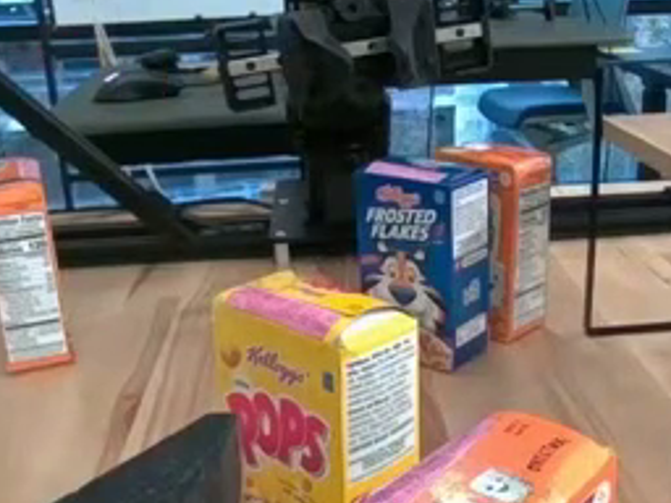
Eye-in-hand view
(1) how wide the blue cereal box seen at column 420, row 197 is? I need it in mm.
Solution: Looks like 79 mm.
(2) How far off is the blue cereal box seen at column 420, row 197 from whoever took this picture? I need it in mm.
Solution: It's 499 mm away.
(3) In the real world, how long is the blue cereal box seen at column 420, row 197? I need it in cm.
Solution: 12.9 cm or so.
